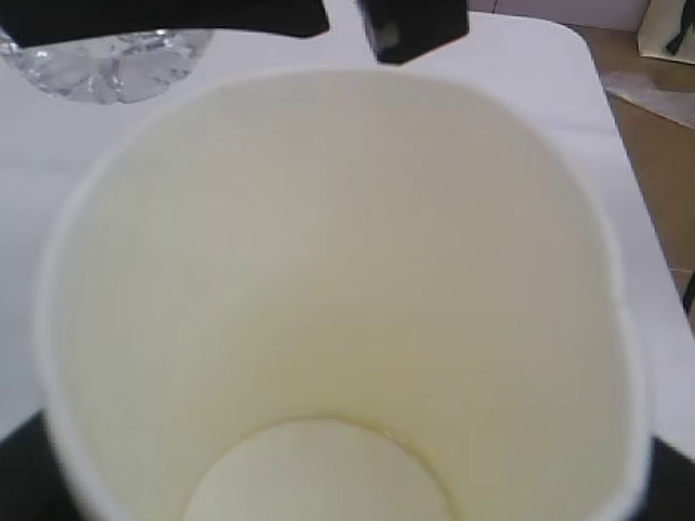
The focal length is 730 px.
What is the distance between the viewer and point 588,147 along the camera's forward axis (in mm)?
378

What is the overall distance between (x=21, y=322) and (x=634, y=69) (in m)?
2.01

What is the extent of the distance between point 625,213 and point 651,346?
3.11 inches

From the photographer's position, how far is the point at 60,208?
310mm

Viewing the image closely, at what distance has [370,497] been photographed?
0.512ft

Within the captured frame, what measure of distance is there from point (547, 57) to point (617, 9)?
183.3cm

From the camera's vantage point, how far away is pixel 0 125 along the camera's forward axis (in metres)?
0.35

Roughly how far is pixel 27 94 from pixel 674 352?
0.32 m

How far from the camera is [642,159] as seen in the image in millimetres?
1688

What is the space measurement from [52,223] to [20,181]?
0.110 feet

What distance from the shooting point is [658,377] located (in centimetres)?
27.8

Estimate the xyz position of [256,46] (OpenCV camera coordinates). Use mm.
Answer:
(-55, -128, 428)

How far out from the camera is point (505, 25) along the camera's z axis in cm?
47.0

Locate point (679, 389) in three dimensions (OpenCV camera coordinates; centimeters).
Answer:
(11.9, 4.6, 27.5)

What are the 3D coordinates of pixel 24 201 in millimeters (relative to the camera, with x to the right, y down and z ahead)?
(-140, -26, 311)

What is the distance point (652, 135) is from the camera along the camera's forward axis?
5.777 feet

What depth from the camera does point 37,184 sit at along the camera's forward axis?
1.047 feet

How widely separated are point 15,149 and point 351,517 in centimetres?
26.1
